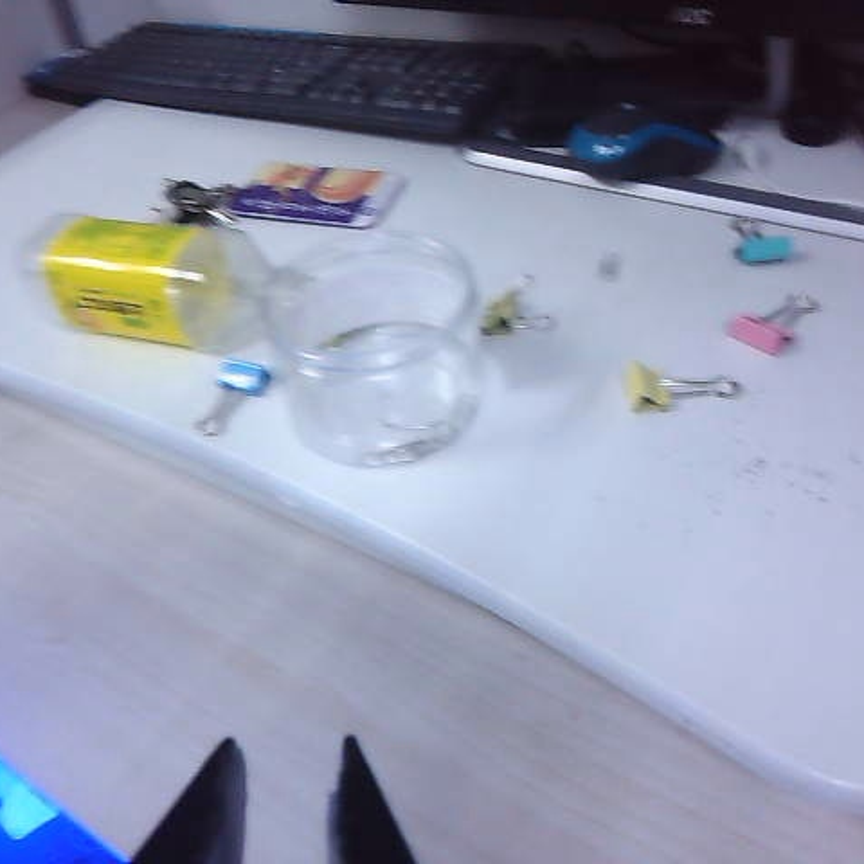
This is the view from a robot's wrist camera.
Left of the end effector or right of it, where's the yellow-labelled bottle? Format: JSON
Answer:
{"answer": "left"}
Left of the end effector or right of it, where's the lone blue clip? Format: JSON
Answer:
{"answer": "left"}
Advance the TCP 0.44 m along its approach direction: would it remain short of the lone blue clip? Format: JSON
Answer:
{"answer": false}
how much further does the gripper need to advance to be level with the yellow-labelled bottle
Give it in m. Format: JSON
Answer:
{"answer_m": 0.350}
